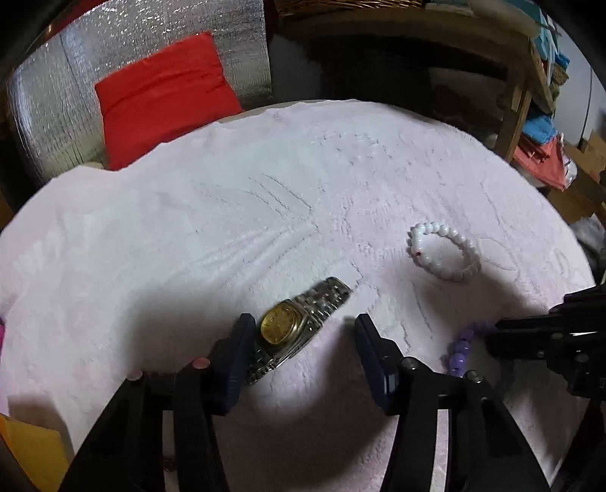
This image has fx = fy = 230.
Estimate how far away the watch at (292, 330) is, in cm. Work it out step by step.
Physical size ≈ 2.6 cm
Endpoints: (271, 308), (306, 344)
Size in the image = √((306 − 271)² + (344 − 308)²) = 50 px
Depth = focal length × physical size / size in the image = 230 × 2.6 / 50 = 12.0 cm
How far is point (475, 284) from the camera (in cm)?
13.7
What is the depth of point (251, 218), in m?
0.183
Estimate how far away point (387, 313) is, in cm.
12.8
